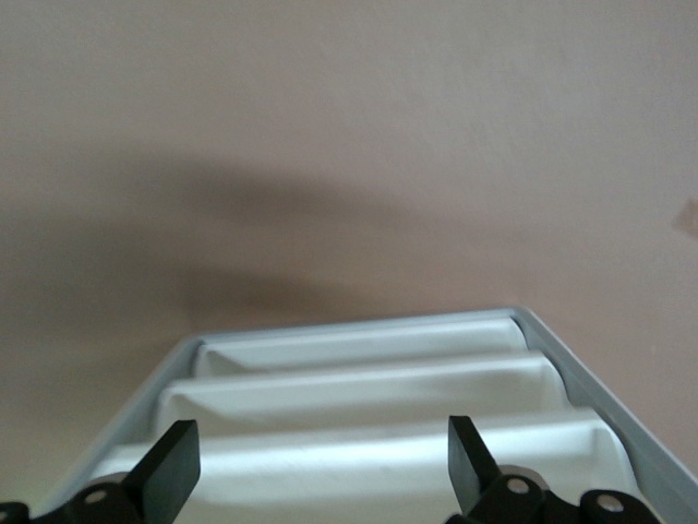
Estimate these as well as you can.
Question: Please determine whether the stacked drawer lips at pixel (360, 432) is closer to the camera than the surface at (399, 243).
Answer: Yes.

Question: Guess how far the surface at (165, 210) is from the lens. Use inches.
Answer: 12.7 inches.

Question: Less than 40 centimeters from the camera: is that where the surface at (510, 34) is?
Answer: Yes.

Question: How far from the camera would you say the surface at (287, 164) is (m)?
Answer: 0.313 meters.

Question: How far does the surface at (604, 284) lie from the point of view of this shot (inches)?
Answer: 13.5 inches.

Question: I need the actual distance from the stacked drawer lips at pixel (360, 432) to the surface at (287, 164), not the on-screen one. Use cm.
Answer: 19.5 centimeters.

